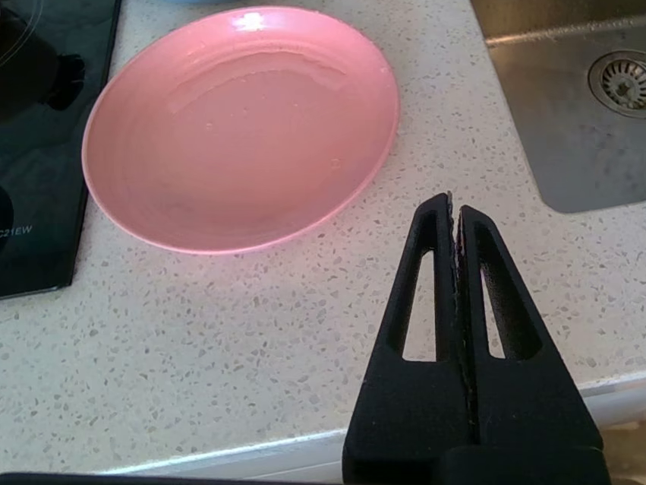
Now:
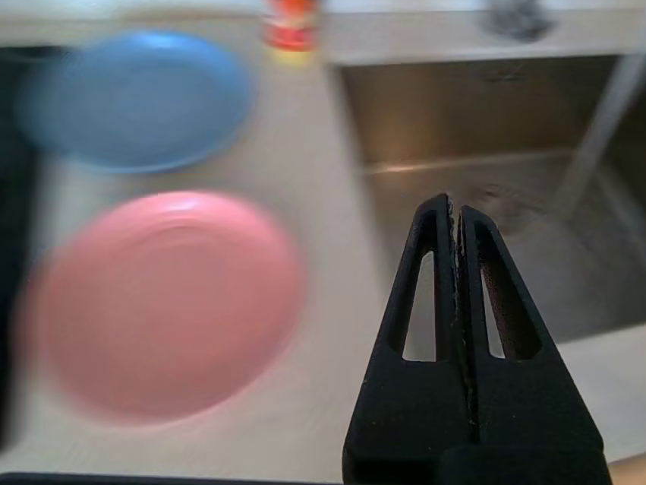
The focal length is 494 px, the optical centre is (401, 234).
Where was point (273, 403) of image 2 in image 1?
[363, 246]
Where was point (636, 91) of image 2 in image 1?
out of view
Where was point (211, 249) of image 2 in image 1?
[286, 76]
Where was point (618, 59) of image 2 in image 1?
out of view
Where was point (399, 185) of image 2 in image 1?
[512, 50]
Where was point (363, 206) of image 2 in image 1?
[473, 23]
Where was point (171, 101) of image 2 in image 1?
out of view
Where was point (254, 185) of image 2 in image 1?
[336, 8]
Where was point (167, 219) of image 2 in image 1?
[234, 43]
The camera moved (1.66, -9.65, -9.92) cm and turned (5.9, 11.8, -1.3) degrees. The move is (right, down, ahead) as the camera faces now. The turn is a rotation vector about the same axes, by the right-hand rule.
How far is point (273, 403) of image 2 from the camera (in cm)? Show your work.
In image 1: (363, 246)
Lens distortion: small
Without the rotation = (363, 246) rotated by (-5.9, -11.8, 1.3) degrees = (256, 297)
Disparity in y = 297 - 403 = -106 px
Pixels from centre = 297 - 234 = 63 px
Depth = (focal length * move down - pixels from centre * move ahead) / disparity = (494 * (-9.65) - 63 * (-9.92)) / (-106) = (-4767.1 - (-624.96)) / (-106) = -4142.14 / (-106) = 39.1 cm
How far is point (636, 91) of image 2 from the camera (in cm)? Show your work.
In image 1: out of view, so can't triangulate
Depth by eye ≈ 80.9 cm
